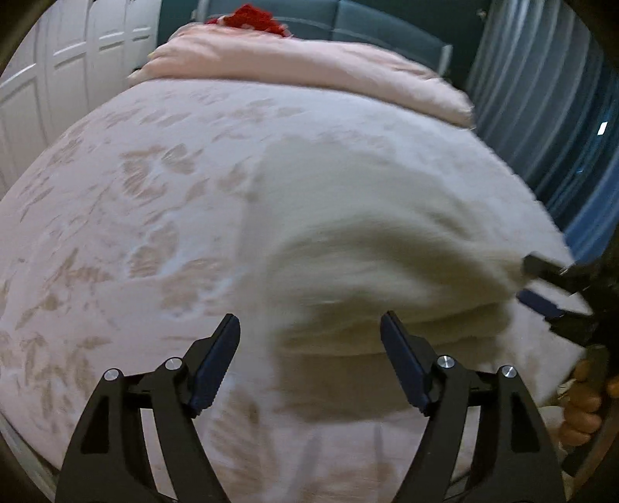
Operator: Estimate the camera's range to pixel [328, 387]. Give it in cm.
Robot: About 14.6 cm
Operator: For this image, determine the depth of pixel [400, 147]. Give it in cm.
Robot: About 47.7 cm
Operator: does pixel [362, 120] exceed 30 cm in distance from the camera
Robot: Yes
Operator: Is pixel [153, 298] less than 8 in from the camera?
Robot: Yes
